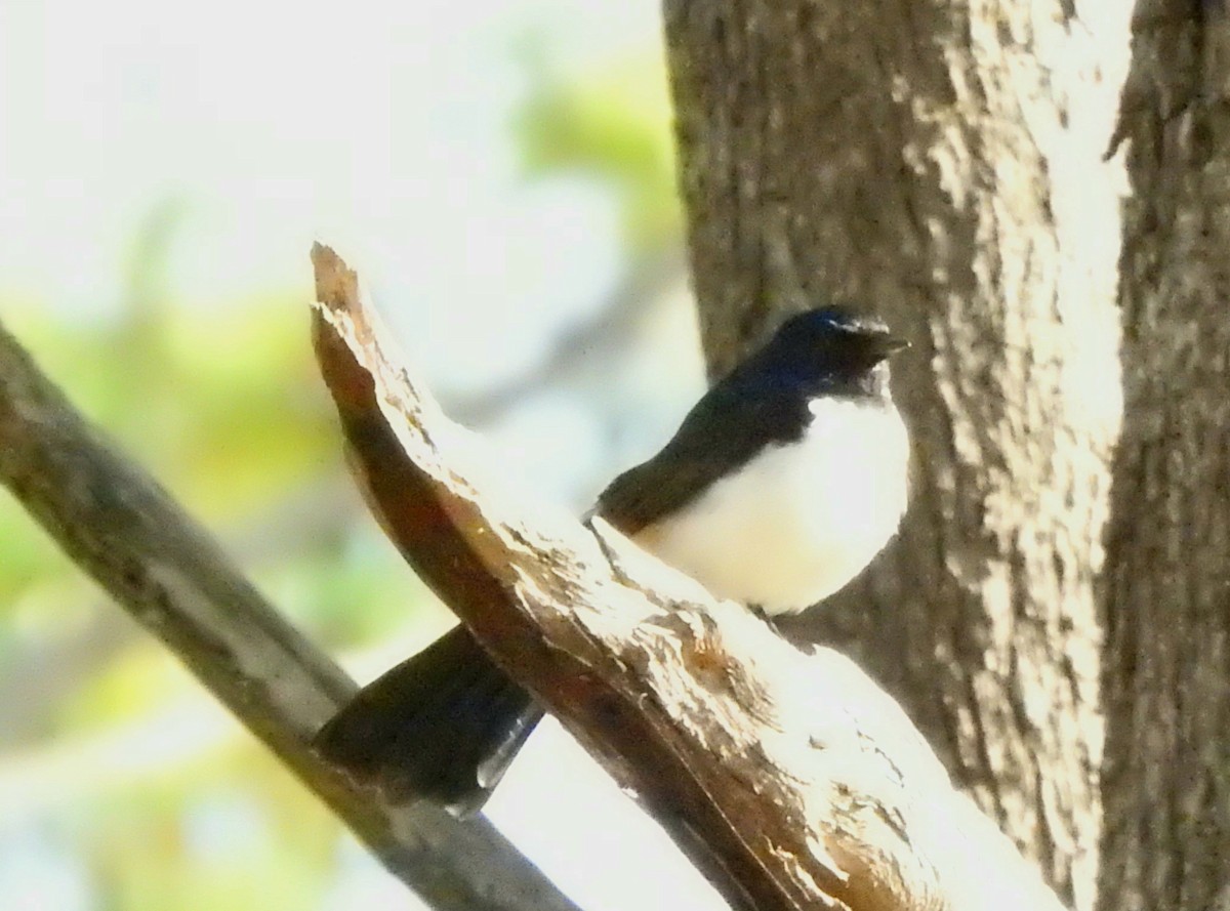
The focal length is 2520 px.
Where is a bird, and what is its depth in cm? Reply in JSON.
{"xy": [693, 511], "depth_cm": 63.6}
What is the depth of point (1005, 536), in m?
0.64
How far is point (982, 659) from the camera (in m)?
0.64
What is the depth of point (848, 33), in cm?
65.4
